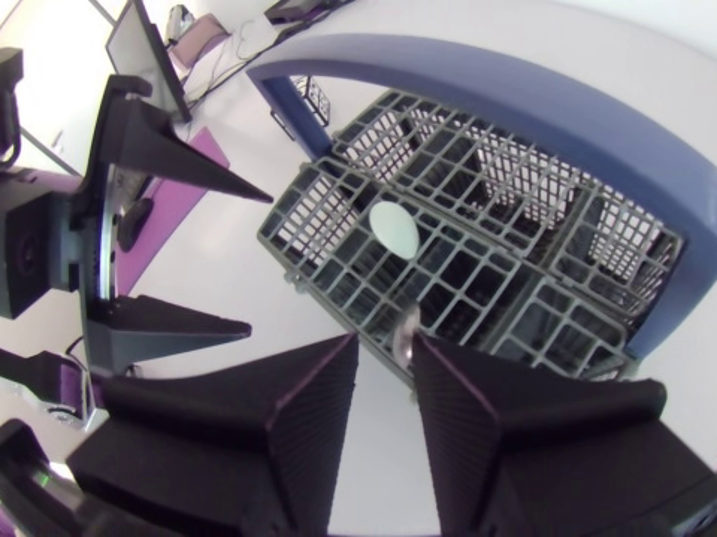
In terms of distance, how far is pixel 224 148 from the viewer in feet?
1.842

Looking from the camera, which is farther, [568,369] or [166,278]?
[166,278]

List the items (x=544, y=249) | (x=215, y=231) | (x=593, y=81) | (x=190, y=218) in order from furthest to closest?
(x=190, y=218) > (x=215, y=231) > (x=593, y=81) > (x=544, y=249)

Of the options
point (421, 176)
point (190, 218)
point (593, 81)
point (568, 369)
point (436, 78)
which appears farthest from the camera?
point (190, 218)

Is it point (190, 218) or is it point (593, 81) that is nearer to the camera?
point (593, 81)

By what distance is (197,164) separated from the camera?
0.132 metres

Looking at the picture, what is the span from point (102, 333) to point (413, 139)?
0.213 meters

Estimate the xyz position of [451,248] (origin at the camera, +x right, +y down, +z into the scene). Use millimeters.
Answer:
(44, -9, 156)

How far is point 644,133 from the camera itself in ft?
0.144

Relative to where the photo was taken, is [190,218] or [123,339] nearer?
[123,339]

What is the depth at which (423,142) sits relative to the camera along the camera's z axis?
193 millimetres

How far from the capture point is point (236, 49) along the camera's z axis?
2.871 ft

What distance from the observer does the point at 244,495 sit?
3.5cm

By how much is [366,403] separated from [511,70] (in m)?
0.260

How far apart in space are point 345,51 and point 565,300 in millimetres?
124

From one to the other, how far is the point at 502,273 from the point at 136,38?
0.911 m

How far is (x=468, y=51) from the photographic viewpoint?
65mm

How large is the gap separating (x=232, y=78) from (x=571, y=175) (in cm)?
87.2

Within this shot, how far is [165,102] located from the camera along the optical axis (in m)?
0.698

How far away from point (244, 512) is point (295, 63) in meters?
0.128

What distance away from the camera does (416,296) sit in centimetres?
15.4

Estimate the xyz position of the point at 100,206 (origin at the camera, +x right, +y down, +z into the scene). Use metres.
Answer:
(-0.129, -0.028, 0.131)

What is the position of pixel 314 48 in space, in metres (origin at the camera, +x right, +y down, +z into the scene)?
(-0.017, -0.075, 0.098)
